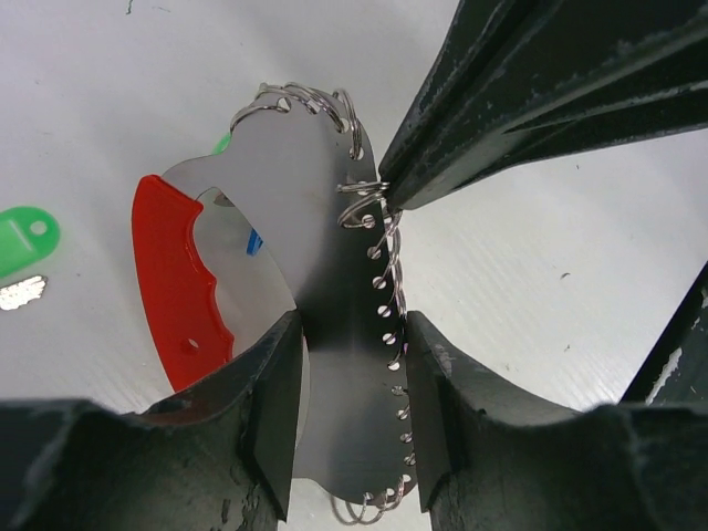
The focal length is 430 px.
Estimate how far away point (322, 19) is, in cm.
21.4
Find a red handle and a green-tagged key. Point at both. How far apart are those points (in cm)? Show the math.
Red handle: pixel (193, 340), depth ≈ 15.1 cm
Green-tagged key: pixel (28, 229), depth ≈ 15.8 cm
Difference across the image ≈ 7.6 cm
Depth difference = 15.8 - 15.1 = 0.7 cm
Distance = sqrt(difference across the image^2 + depth difference^2) = sqrt(7.6^2 + 0.7^2) = 7.6 cm
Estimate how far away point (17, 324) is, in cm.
15.5
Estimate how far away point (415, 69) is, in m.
0.226
